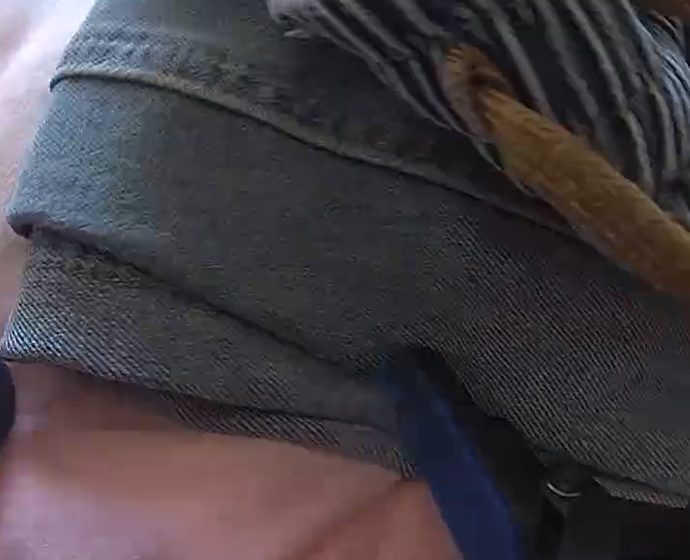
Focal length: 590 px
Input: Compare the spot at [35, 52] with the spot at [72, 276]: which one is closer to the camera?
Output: spot at [72, 276]
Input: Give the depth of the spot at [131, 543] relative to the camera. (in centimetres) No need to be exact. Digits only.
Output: 9
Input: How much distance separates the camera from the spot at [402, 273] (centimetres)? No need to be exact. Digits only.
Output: 10
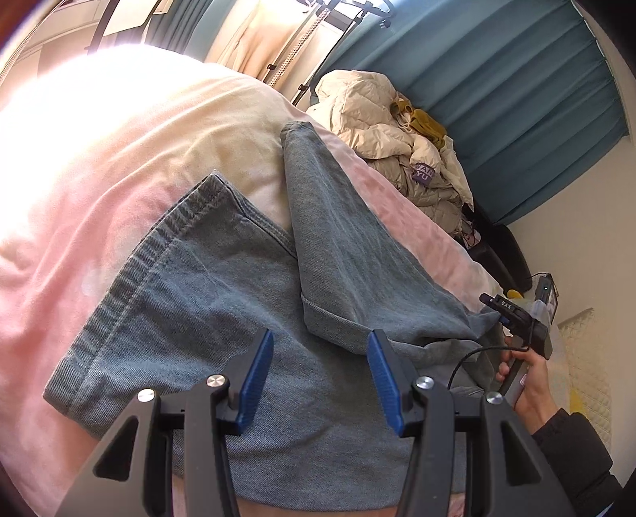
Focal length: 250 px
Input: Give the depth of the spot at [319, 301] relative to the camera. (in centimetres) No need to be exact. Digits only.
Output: 20
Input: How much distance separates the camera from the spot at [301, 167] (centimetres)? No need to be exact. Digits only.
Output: 25
